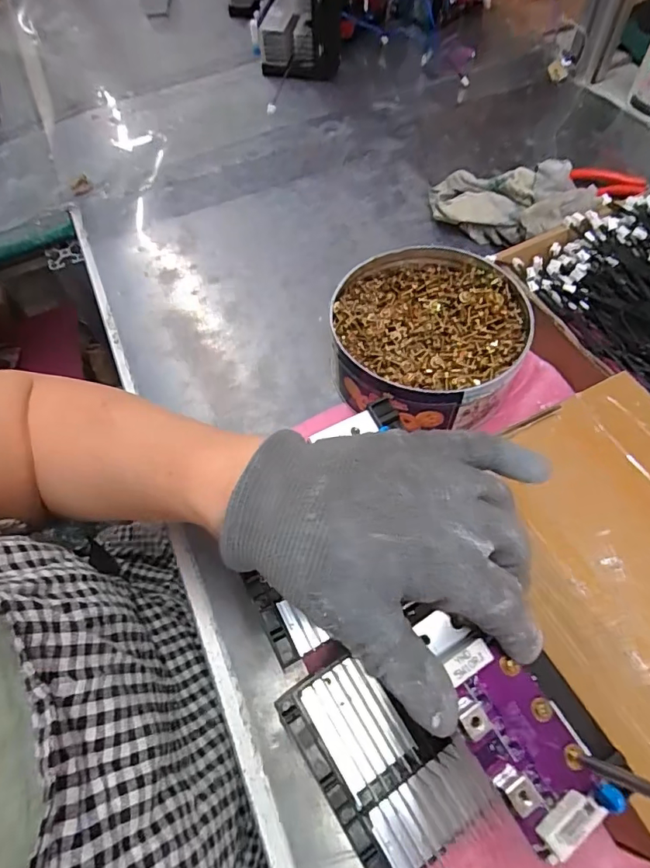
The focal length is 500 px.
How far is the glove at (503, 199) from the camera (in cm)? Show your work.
Edges: (432, 217), (599, 197)
Physical size ≈ 16.2 cm
Size in the image = √((599 - 432)² + (217 - 197)²) = 168 px
Distance = focal length · physical size / size in the image = 500 · 16.2 / 168 = 48.2 cm
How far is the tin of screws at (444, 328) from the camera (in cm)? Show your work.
Edges: (331, 333), (534, 333)
Physical size ≈ 16.3 cm
Size in the image = 534 - 331 = 203 px
Distance = focal length · physical size / size in the image = 500 · 16.3 / 203 = 40.1 cm
